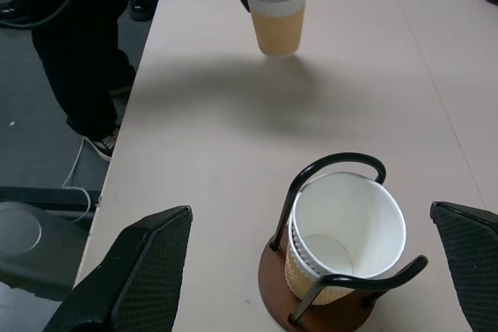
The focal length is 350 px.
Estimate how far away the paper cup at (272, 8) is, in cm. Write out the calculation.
Actual size ≈ 6.4 cm
Opposite edges: (249, 5), (304, 13)
Size in pixels = √((304 - 249)² + (13 - 5)²) = 56 px
Depth = focal length × actual size / size in pixels = 350 × 6.4 / 56 = 40.0 cm
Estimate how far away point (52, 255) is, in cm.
40.4
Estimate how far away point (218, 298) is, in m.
0.280
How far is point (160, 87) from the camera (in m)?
0.412
